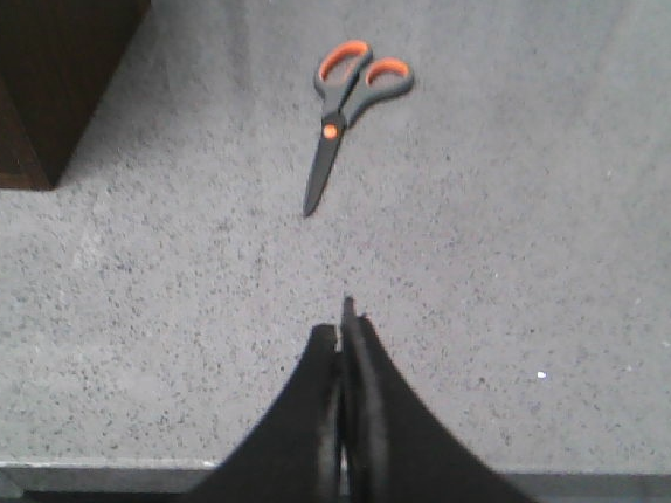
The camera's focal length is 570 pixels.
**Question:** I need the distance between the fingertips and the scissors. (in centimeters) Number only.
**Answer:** 35.9

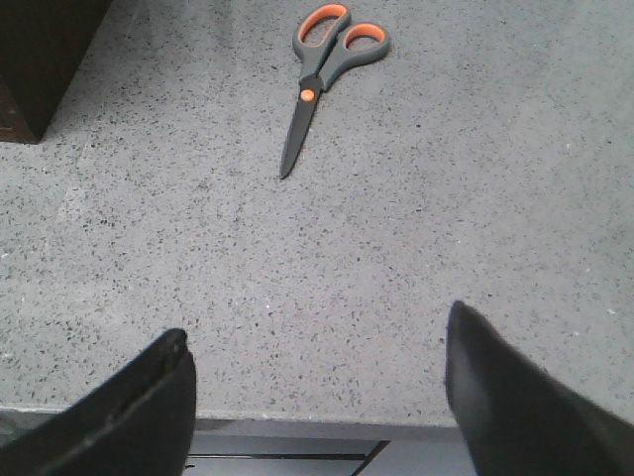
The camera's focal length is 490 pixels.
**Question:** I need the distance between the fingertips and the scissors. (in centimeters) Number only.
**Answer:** 32.7

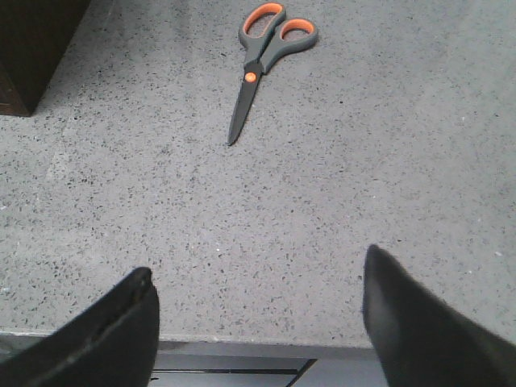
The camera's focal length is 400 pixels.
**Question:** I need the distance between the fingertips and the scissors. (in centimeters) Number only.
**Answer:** 32.5

